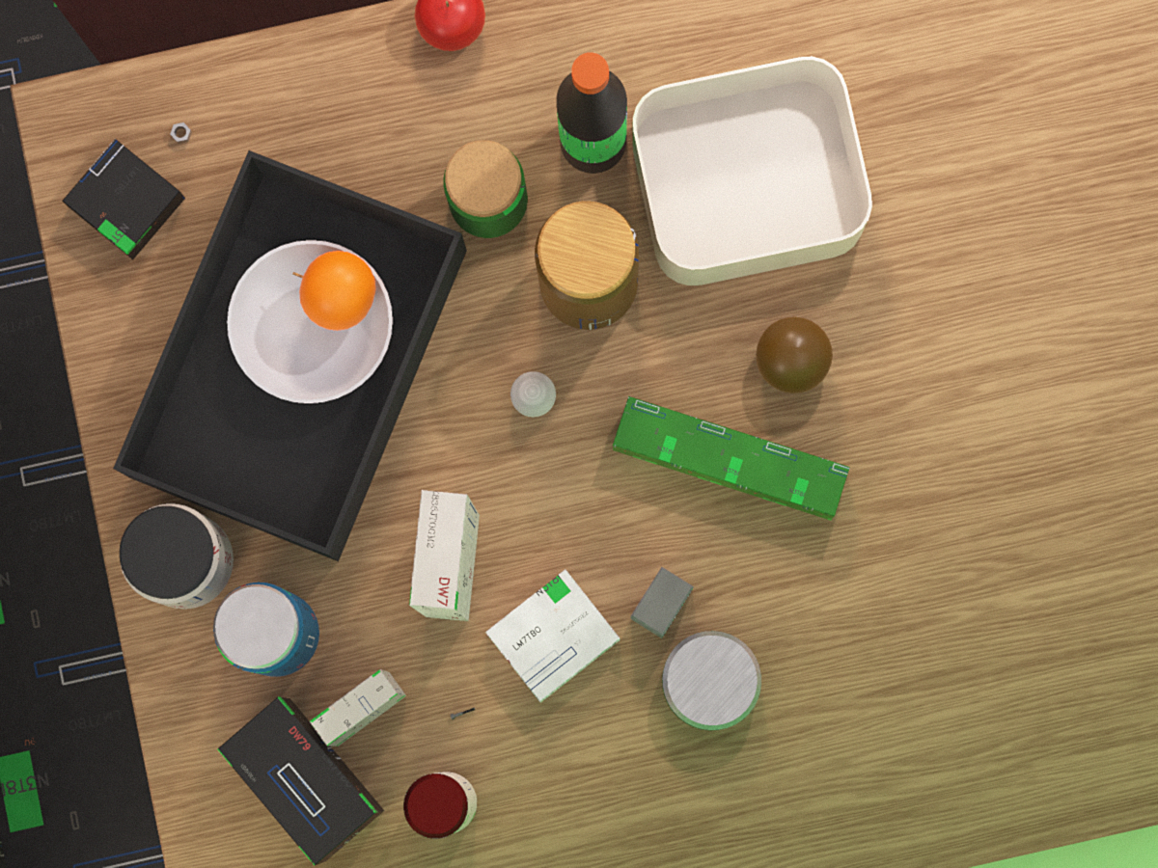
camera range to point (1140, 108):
7.3 feet
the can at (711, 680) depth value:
7.0 feet
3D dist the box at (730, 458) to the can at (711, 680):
0.6 feet
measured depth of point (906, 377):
7.2 feet
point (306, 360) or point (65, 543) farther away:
Point (65, 543)
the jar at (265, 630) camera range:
6.7 feet
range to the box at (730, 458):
7.0 feet
